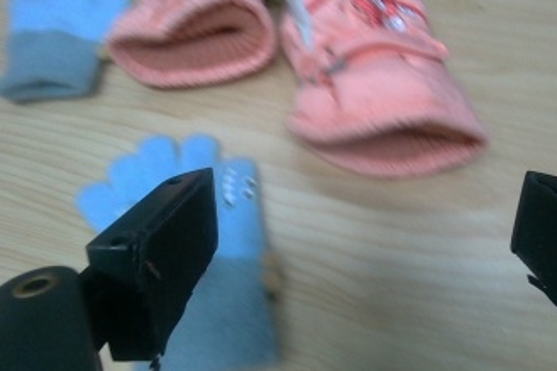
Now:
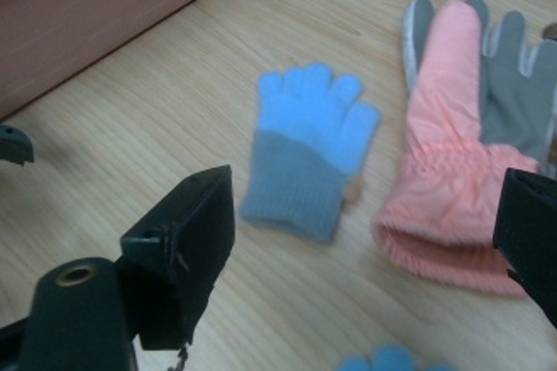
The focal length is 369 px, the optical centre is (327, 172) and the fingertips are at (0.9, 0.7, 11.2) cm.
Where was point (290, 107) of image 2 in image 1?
[41, 11]
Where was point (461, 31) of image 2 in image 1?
out of view
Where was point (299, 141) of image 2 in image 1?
[51, 31]
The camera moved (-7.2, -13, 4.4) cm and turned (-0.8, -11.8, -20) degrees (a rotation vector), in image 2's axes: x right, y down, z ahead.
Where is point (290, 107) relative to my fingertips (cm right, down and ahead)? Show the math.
Same point in image 1: (41, 11)
Lens distortion: small
Without the rotation = (41, 11) rotated by (0.8, 11.8, 20) degrees = (207, -45)
Disparity in y = -45 - 107 = -152 px
Pixels from centre = -45 - 172 = -217 px
Depth = (focal length × move down - pixels from centre × move ahead) / disparity = (369 × (-13) - (-217) × 4.4) / (-152) = (-4797 - (-954.8)) / (-152) = -3842.2 / (-152) = 25.3 cm
Right of the camera = (x - centre x) × depth / focal length = (290 - 327) × 25.3 / 369 = -2.5 cm
Down from the camera = (y - centre y) × depth / focal length = (107 - 172) × 25.3 / 369 = -4.5 cm
Offset = (right, down, depth) - fingertips = (-2.5, -4.5, 25.3) - (0.9, 0.7, 11.2) = (-3.4, -5.2, 14.1) cm
Between the fingers? no
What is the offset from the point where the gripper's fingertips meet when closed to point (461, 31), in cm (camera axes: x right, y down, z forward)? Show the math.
Same point in image 1: out of view, so can't triangulate
Estimated depth ≈ 22.3 cm
Right of the camera = (x - centre x) × depth / focal length = (461 - 327) × 22.3 / 369 = 8.1 cm
Down from the camera = (y - centre y) × depth / focal length = (31 - 172) × 22.3 / 369 = -8.5 cm
Offset = (right, down, depth) - fingertips = (8.1, -8.5, 22.3) - (0.9, 0.7, 11.2) = (7.2, -9.2, 11.1) cm
Between the fingers? no
